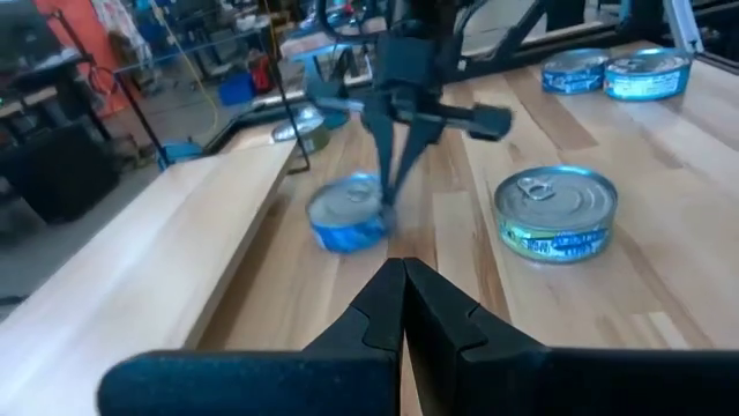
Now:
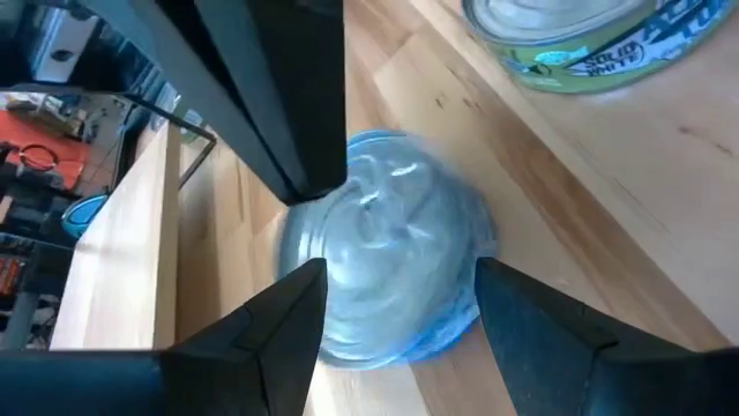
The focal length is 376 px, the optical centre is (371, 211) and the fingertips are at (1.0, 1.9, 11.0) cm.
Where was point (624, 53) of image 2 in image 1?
[542, 246]
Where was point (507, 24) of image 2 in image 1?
[512, 210]
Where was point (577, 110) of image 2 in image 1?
[517, 262]
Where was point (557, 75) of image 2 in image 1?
[516, 241]
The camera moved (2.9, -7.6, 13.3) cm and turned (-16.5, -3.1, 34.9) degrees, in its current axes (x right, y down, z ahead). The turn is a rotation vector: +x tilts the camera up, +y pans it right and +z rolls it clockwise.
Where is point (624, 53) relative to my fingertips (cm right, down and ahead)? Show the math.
Same point in image 1: (542, 246)
Lens distortion: small
With the camera's turn undone = (542, 246) rotated by (16.5, 3.1, -34.9) degrees = (531, 22)
Shift in x = 531 − 624 = -93 px
Pixels from centre = 531 − 371 = 160 px
Depth = (focal length × move right − pixels from centre × move ahead) / shift = (376 × 2.9 − 160 × 13.3) / (-93) = (1090.4 − 2128) / (-93) = -1037.6 / (-93) = 11.2 cm
Right of the camera = (x − centre x) × depth / focal length = (624 − 371) × 11.2 / 376 = 7.5 cm
Down from the camera = (y − centre y) × depth / focal length = (53 − 211) × 11.2 / 376 = -4.7 cm
From the fingertips = (right, down, depth) − fingertips = (7.5, -4.7, 11.2) − (1.0, 1.9, 11.0) = (6.5, -6.6, 0.2) cm
Between the fingers? no
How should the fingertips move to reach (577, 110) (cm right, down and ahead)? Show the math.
Same point in image 1: (517, 262)
Lens distortion: small
With the camera's turn undone = (517, 262) rotated by (16.5, 3.1, -34.9) degrees = (516, 54)
Shift in x = 516 − 577 = -61 px
Pixels from centre = 516 − 371 = 145 px
Depth = (focal length × move right − pixels from centre × move ahead) / shift = (376 × 2.9 − 145 × 13.3) / (-61) = (1090.4 − 1928.5) / (-61) = -838.1 / (-61) = 13.7 cm
Right of the camera ≈ 7.6 cm
Down from the camera ≈ -3.8 cm
From the fingertips = (right, down, depth) − fingertips = (7.6, -3.8, 13.7) − (1.0, 1.9, 11.0) = (6.6, -5.7, 2.7) cm
Between the fingers? no
